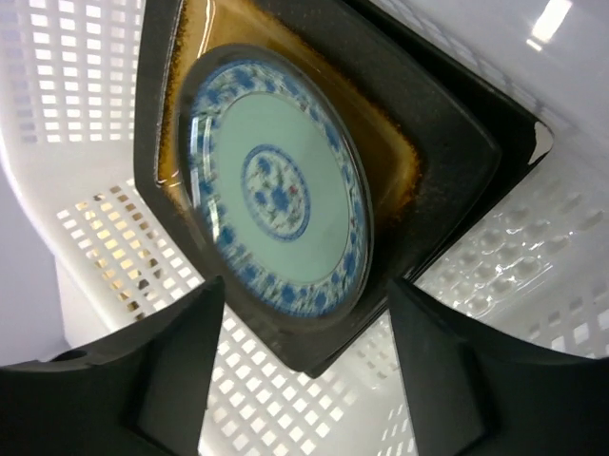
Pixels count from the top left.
(1) What depth direction, closer to the camera or farther from it, takes the square dark-rimmed plate at pixel (438, 142) to the blue-white patterned plate at pixel (271, 185)?
Options: farther | closer
Solution: farther
(2) Horizontally, relative to the plastic bin at pixel (76, 95), is the blue-white patterned plate at pixel (271, 185) left or right in the picture?
Options: right | left
Solution: right
(3) On which side of the square dark-rimmed plate at pixel (438, 142) do the gripper's jaws appear in the photo, left or right?
Options: right | left
Solution: left
(4) Is the plastic bin at pixel (76, 95) at a smaller or larger distance from the camera than the square dark-rimmed plate at pixel (438, 142)? Say closer or farther.
Options: farther | closer
Solution: farther
(5) Vertically in the image, from the blue-white patterned plate at pixel (271, 185) to the plastic bin at pixel (76, 95): up or down?
Options: down | up
Solution: up
